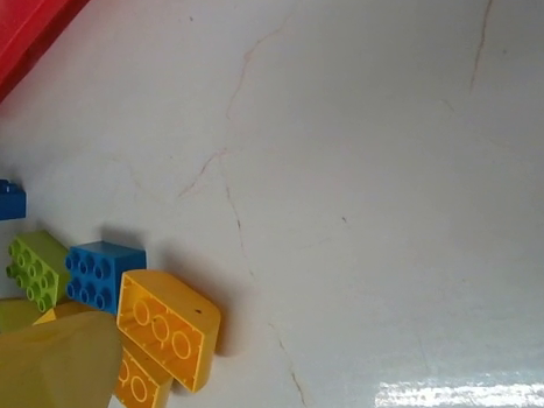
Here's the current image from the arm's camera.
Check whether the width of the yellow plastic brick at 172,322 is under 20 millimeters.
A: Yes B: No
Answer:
B: No
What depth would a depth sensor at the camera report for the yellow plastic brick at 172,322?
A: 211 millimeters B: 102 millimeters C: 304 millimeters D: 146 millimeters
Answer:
A: 211 millimeters
